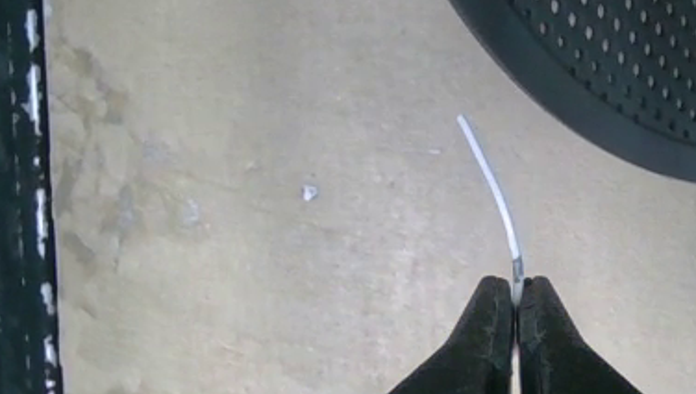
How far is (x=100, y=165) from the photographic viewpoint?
0.298 meters

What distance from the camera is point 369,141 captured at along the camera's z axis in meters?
0.259

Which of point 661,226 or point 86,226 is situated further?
point 86,226

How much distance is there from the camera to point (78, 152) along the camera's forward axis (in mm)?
301

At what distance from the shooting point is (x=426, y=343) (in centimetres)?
25.9

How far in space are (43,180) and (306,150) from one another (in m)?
0.098

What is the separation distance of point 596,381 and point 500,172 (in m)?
0.158

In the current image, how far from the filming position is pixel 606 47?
0.147 m

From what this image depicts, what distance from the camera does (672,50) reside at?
0.492 feet

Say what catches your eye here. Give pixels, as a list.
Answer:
- thin whitish cable [487,174]

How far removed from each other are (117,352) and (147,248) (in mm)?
40

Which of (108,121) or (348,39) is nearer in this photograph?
(348,39)

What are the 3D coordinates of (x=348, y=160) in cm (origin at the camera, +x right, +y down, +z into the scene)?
(0.2, -1.2, 26.3)

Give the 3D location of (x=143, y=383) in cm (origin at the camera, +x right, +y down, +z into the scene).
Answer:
(-6.9, 6.6, 30.2)

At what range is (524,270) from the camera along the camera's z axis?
0.244 m

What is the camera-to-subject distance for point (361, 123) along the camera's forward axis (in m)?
0.260

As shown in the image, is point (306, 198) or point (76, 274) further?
point (76, 274)

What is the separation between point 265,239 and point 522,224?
0.087m
